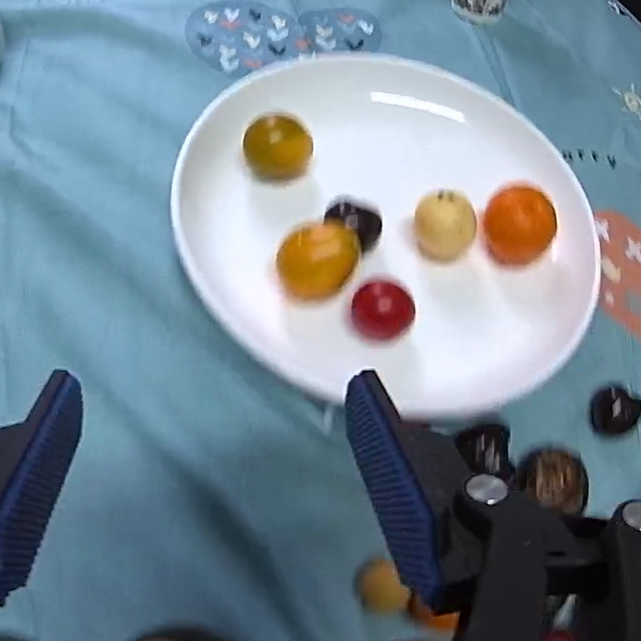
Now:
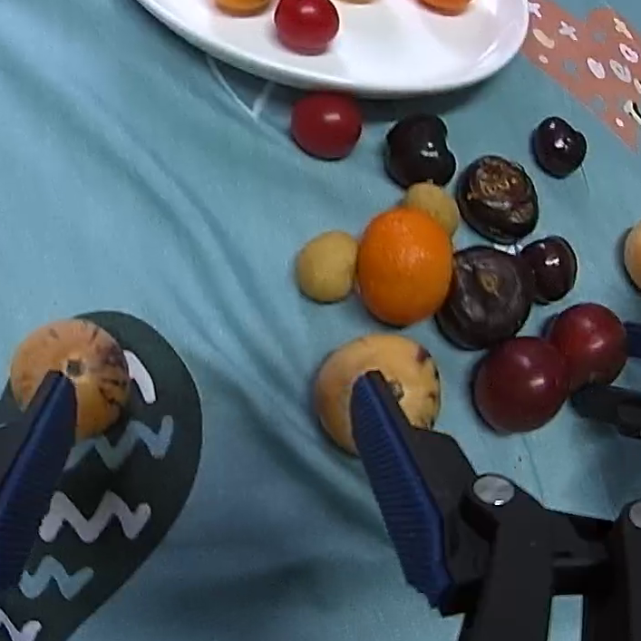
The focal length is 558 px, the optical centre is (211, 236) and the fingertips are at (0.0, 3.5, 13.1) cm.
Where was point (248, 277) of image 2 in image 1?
[315, 597]
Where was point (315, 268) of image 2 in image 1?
[377, 594]
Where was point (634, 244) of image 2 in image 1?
out of view
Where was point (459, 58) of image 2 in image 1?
[533, 340]
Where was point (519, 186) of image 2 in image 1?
[573, 479]
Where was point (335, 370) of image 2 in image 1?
out of view
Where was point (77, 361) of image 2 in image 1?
out of view
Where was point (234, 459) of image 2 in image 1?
out of view
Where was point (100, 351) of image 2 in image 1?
out of view
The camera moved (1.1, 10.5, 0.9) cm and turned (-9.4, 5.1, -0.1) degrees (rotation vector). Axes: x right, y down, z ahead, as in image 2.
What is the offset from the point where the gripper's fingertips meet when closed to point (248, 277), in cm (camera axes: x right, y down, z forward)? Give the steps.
In image 1: (315, 597)
Lens distortion: too large to triangulate
Estimated depth ≈ 22.3 cm
Right of the camera = (x - centre x) · depth / focal length = (248 - 211) · 22.3 / 558 = 1.5 cm
Down from the camera = (y - centre y) · depth / focal length = (277 - 236) · 22.3 / 558 = 1.6 cm
From the fingertips = (right, down, depth) - fingertips = (1.5, 1.6, 22.3) - (0.0, 3.5, 13.1) = (1.5, -1.9, 9.2) cm
Between the fingers? no
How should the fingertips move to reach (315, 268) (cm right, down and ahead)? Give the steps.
In image 1: (377, 594)
Lens distortion: too large to triangulate
Estimated depth ≈ 21.1 cm
Right of the camera = (x - centre x) · depth / focal length = (315 - 211) · 21.1 / 558 = 3.9 cm
Down from the camera = (y - centre y) · depth / focal length = (268 - 236) · 21.1 / 558 = 1.2 cm
From the fingertips = (right, down, depth) - fingertips = (3.9, 1.2, 21.1) - (0.0, 3.5, 13.1) = (3.9, -2.3, 8.0) cm
Between the fingers? no
